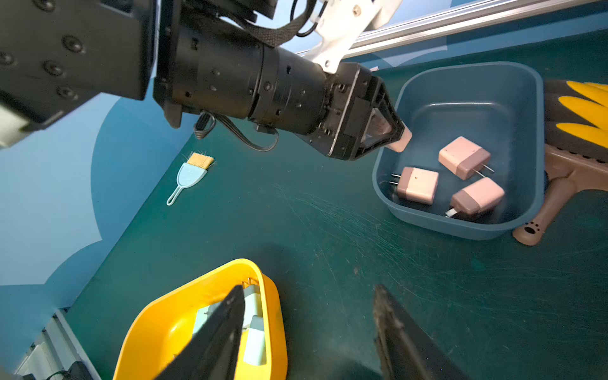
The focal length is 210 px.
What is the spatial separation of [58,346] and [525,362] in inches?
31.86

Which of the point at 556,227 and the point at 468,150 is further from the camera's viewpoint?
the point at 468,150

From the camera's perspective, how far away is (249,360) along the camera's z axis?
25.7 cm

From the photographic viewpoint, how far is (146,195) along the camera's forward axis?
669mm

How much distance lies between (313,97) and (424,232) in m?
0.238

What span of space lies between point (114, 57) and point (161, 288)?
0.468 m

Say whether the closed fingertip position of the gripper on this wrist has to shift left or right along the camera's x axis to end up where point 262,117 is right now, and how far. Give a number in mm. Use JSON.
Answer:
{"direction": "left", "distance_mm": 31}

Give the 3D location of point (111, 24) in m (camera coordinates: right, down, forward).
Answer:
(-0.087, -0.065, 0.096)

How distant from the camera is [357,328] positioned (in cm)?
26.4

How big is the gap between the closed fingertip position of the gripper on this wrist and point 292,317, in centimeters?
24.4

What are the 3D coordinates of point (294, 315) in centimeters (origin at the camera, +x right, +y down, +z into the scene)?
(-1.2, 17.9, 30.2)

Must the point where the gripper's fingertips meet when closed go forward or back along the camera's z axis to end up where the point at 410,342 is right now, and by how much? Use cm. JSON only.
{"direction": "back", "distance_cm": 2.7}

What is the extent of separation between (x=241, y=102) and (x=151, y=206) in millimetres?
640

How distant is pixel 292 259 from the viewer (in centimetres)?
34.8

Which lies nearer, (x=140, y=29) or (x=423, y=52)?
(x=140, y=29)

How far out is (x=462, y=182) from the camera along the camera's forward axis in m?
0.303

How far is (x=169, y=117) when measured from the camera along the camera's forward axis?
13.6 cm

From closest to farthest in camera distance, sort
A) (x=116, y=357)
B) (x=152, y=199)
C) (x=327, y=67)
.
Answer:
1. (x=327, y=67)
2. (x=116, y=357)
3. (x=152, y=199)

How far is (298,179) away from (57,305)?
0.683m

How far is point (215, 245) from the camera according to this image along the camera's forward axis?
1.431 feet

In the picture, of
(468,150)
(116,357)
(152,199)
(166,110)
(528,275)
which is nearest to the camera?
(166,110)

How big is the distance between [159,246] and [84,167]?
11.75 inches

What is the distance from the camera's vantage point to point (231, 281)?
33.7 cm

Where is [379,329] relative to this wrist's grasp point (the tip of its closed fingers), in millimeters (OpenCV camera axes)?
(33, 12, 0)

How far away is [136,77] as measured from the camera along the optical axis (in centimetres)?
11.0

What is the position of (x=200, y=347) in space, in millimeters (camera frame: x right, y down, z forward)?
(-31, 46, 64)

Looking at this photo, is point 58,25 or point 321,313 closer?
point 58,25
